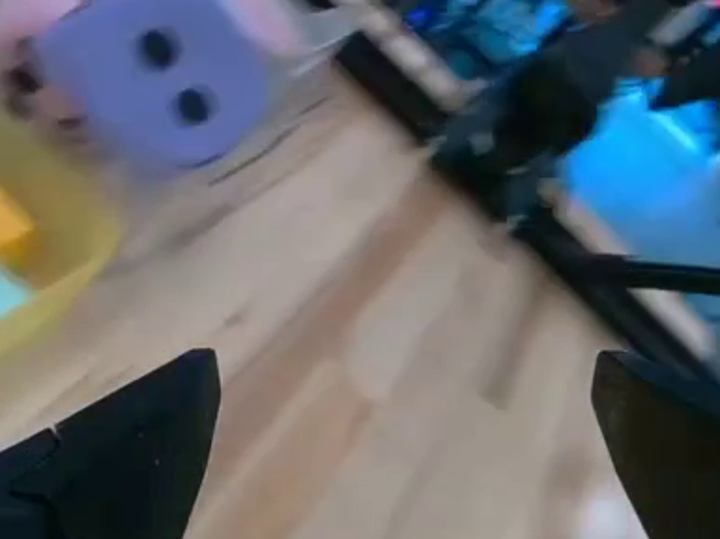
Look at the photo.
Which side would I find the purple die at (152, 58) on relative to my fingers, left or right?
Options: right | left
left
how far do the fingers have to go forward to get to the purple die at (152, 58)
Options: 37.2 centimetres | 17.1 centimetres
17.1 centimetres
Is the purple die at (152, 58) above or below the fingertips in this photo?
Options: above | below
above
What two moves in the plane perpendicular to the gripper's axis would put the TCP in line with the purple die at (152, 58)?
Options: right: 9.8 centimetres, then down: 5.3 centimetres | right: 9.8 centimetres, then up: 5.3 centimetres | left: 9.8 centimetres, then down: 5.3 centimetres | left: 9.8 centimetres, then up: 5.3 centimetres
left: 9.8 centimetres, then up: 5.3 centimetres
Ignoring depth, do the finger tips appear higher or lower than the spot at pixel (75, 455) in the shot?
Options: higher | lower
higher
